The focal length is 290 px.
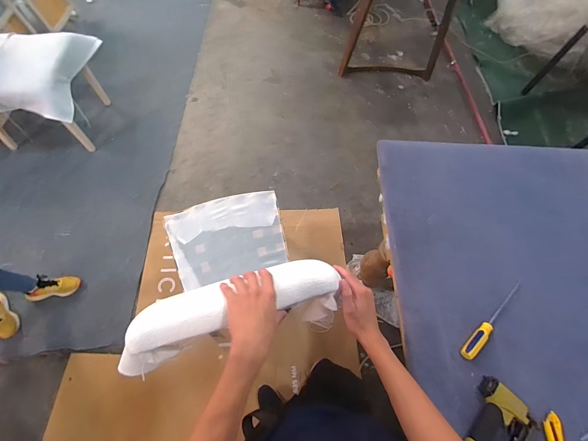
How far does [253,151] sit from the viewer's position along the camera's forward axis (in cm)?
196.1

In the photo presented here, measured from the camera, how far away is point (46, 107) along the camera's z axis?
4.924ft

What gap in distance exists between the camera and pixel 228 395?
0.38 m

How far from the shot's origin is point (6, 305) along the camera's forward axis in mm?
1397

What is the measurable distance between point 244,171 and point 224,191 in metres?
0.19

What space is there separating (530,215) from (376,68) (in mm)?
1874

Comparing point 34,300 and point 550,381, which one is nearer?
point 550,381

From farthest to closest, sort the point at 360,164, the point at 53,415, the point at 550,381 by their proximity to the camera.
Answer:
the point at 360,164 > the point at 53,415 > the point at 550,381

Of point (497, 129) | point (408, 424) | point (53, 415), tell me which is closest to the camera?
point (408, 424)

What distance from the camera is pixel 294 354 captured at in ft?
4.72

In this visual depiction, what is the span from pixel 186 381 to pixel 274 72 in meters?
2.23

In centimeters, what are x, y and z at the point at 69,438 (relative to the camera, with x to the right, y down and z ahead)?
(-96.5, 93.4, 122.4)

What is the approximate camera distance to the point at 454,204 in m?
0.98

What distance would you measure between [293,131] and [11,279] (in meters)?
1.76

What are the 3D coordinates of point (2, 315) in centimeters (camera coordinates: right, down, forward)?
(-141.6, 46.2, 136.5)

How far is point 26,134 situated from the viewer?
1.77m

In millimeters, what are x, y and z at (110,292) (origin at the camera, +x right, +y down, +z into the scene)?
(-976, 378, 1500)

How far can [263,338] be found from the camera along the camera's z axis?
16.56 inches

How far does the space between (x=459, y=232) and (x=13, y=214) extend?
2.33 metres

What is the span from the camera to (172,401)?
134.1 centimetres

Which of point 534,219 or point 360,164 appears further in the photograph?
point 360,164

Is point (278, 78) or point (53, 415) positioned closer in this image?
point (53, 415)

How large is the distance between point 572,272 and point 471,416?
549 millimetres
